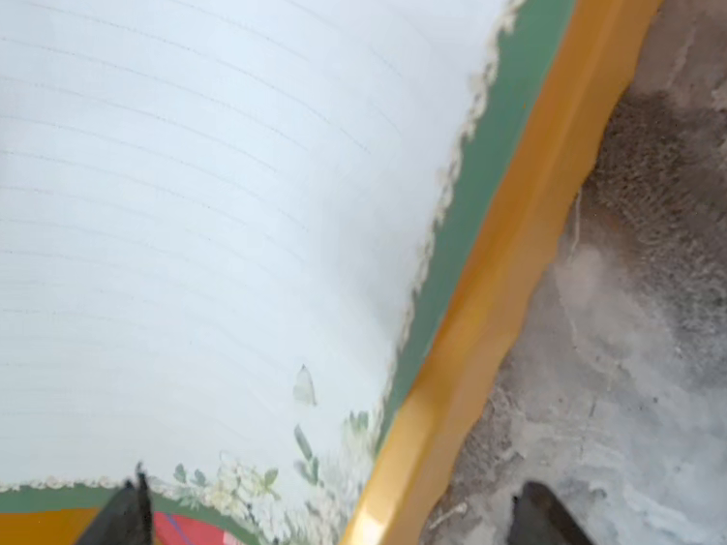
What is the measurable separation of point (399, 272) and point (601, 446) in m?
0.08

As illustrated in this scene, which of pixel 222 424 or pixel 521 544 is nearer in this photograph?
pixel 521 544

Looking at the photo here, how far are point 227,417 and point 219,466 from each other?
1.5 centimetres

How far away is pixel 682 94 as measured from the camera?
6.28 inches

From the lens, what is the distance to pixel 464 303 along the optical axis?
119 millimetres

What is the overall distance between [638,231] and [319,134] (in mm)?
88

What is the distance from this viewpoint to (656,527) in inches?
6.59

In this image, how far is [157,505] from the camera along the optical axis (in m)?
0.20

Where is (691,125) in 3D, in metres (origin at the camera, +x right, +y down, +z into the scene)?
(0.080, -0.034, 0.159)

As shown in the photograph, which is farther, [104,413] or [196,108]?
[104,413]

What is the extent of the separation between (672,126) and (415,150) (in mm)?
83

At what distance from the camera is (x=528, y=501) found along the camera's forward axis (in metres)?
0.10

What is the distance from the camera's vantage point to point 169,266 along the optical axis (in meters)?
0.16

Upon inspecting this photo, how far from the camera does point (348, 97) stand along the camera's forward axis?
12.1cm

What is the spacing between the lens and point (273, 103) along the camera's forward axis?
0.13 meters

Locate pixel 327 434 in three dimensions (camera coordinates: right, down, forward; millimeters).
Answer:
(-9, 32, 152)

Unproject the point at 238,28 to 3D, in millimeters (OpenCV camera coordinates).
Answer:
(-26, -46, 125)

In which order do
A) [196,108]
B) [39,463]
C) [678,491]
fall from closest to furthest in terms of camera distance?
[196,108], [678,491], [39,463]

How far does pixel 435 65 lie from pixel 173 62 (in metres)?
0.06

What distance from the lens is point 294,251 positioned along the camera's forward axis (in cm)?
14.3

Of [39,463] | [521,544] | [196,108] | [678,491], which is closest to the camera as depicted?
[521,544]
